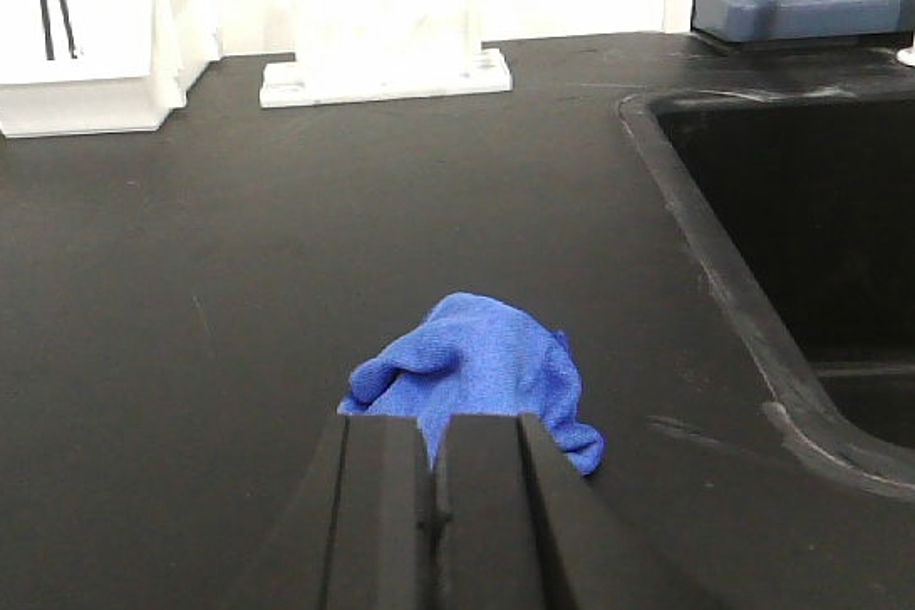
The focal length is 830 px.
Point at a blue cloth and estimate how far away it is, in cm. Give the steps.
Position in the image: (478, 356)
Edge pixels: (360, 367), (580, 389)
Span in pixels = sqrt((580 - 360)**2 + (389 - 367)**2) = 221 px
Physical span ~ 8.7 cm
Depth = focal length * physical span / span in pixels = 830 * 8.7 / 221 = 32.7 cm
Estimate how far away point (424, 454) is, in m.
0.102
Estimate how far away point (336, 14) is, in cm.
71.1
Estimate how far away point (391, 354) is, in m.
0.325
